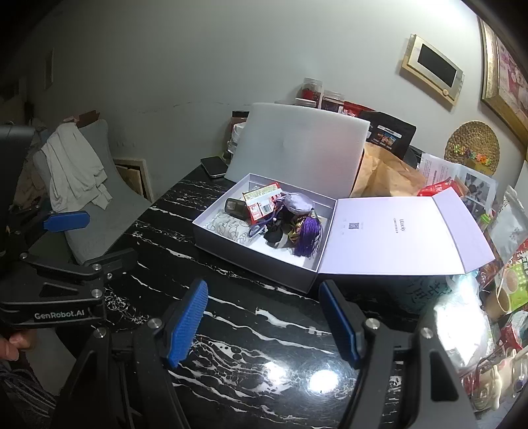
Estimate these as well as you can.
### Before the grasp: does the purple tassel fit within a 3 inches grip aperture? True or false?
True.

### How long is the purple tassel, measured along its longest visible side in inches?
Approximately 3.1 inches.

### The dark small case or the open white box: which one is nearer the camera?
The open white box.

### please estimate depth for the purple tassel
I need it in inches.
Approximately 14.4 inches.

